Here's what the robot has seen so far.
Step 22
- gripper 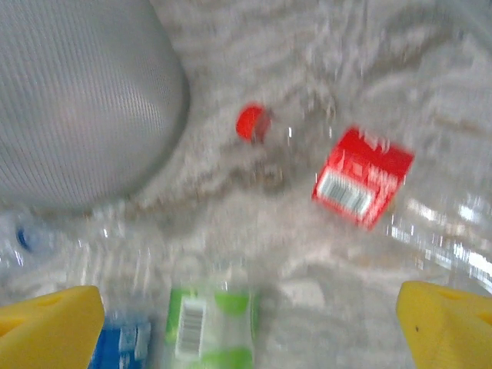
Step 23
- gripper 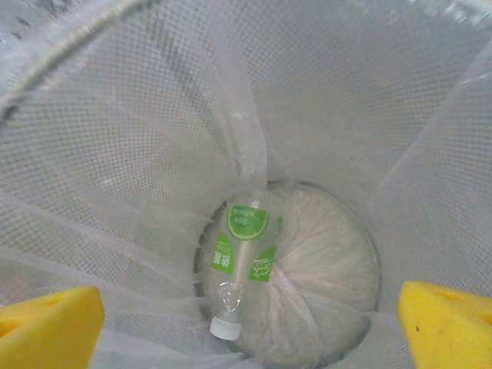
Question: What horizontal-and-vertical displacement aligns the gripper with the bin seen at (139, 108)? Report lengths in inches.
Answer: left: 2.3 inches, up: 1.6 inches

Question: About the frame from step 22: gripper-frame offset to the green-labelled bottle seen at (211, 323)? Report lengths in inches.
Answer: left: 0.9 inches, down: 3.2 inches, forward: 2.3 inches

